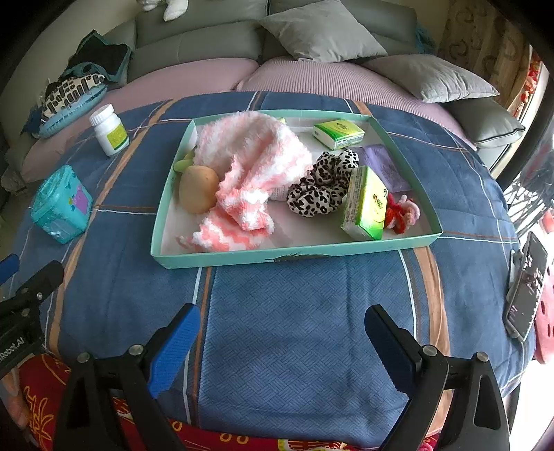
Quick one: the spot at x=137, y=157 nearer the lens than the spot at x=366, y=84?
Answer:
yep
Quick one: the spot at x=193, y=179 nearer the lens than the spot at x=269, y=204?
Answer:
yep
Quick one: the spot at x=258, y=71 nearer the lens than the spot at x=376, y=342?
Answer:
nope
